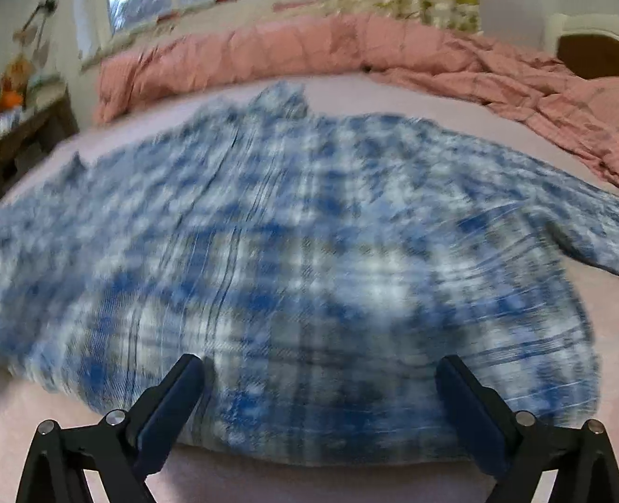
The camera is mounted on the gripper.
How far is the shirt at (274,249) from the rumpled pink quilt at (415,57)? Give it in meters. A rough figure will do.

It comes to 0.67m.

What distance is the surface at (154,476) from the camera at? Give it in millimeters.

It's about 81mm away.

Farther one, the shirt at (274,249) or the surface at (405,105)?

The surface at (405,105), it's more distant.

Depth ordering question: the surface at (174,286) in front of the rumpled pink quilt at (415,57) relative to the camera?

Yes.

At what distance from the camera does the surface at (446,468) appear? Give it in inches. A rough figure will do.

3in from the camera.

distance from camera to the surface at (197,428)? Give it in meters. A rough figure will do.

It's roughly 0.09m from the lens.

